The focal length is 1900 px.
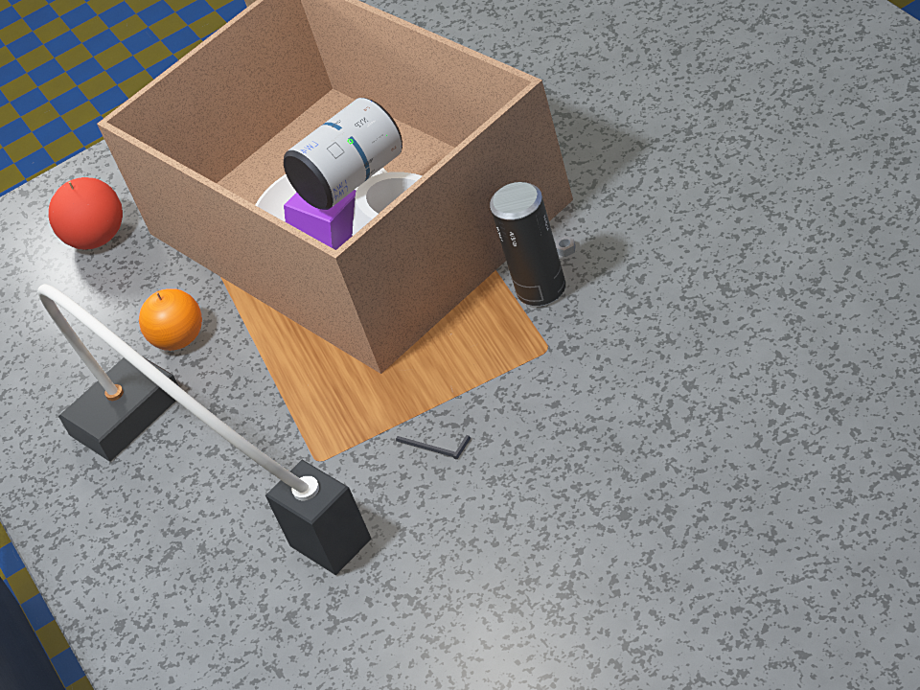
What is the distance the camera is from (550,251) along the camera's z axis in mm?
1932

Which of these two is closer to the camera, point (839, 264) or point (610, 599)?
point (610, 599)

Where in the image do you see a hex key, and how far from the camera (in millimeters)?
(436, 448), 1869 millimeters

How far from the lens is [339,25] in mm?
2184

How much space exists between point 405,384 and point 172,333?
0.266 m

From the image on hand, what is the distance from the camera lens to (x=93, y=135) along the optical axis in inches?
135.60

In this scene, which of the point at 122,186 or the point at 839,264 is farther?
the point at 122,186

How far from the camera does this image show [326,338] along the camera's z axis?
2012 millimetres

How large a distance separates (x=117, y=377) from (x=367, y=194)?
0.326 metres

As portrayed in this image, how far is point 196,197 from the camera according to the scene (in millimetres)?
2012

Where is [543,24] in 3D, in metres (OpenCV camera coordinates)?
(0.101, -0.388, 2.302)

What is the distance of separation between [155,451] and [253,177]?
410 mm

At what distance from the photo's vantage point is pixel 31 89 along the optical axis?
359.0cm

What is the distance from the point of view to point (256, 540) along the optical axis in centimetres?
185.1

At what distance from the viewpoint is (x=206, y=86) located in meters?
2.165

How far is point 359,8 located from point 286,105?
0.194 m

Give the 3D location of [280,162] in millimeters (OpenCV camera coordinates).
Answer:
(-211, -214, 2234)

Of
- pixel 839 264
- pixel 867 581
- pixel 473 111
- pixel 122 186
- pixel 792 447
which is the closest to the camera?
pixel 867 581
